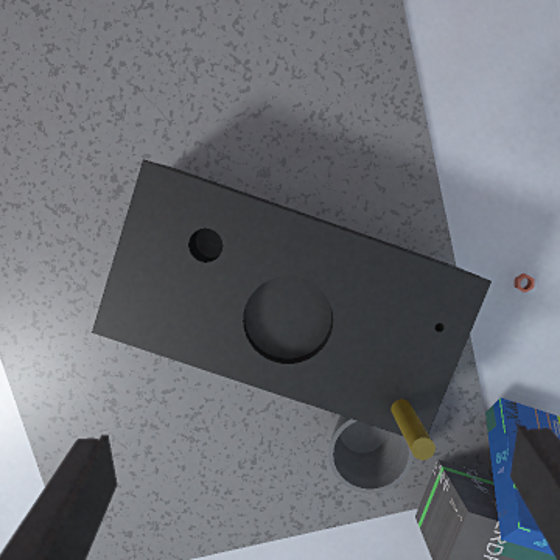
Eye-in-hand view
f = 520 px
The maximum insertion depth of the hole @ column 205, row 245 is 2 cm.
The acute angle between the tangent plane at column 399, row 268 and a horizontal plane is 0°.
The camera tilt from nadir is 9°.
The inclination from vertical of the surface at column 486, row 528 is 89°.
